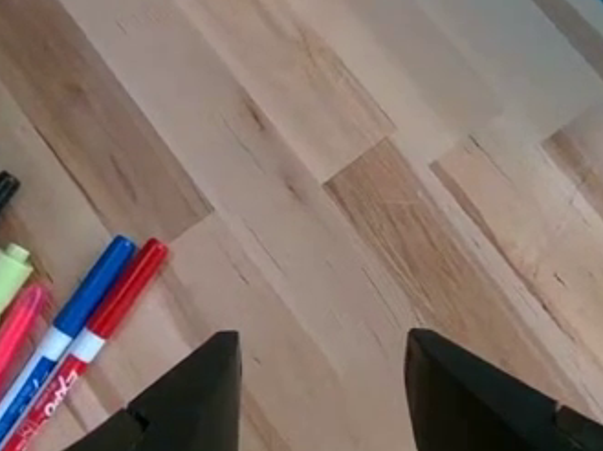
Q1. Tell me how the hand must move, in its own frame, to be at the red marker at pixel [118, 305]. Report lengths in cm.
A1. left: 7.5 centimetres; down: 5.5 centimetres; forward: 13.4 centimetres

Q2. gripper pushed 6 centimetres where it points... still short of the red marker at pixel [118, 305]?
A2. yes

